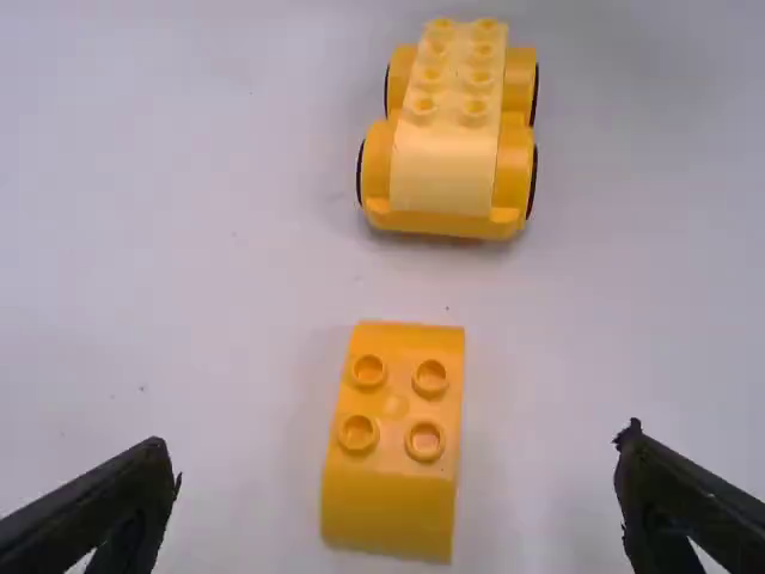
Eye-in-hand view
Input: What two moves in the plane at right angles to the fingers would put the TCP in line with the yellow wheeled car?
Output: It needs 0.6 inches to the right and 1.7 inches up.
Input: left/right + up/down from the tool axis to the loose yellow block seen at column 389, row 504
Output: Shift it 0.1 inches to the left and 0.8 inches down.
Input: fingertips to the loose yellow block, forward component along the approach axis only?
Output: 0.2 inches.
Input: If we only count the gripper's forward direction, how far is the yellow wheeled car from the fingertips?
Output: It's 2.9 inches.
